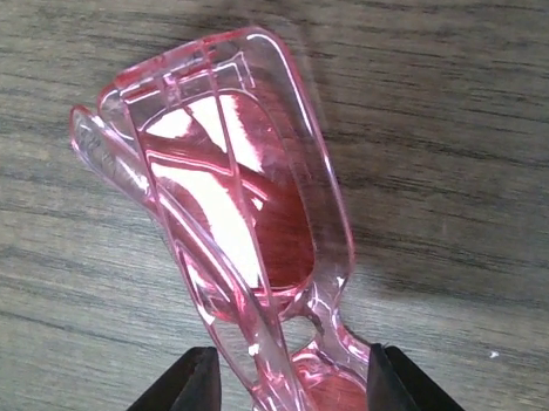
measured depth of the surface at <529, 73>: 9 cm
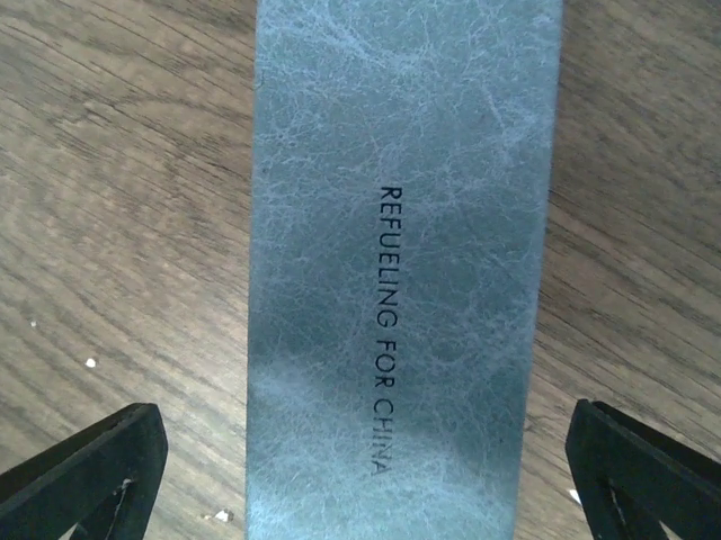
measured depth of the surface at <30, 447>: 16 cm
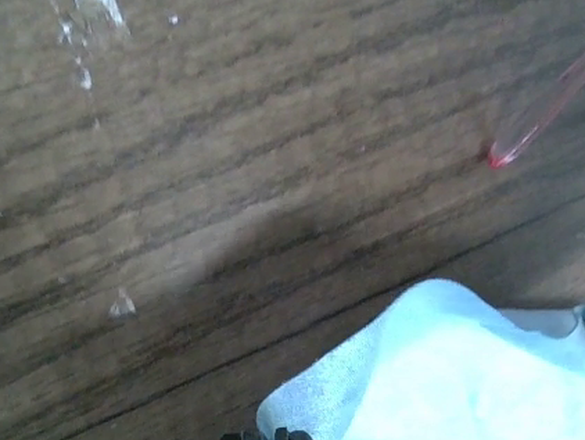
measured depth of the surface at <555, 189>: 16 cm
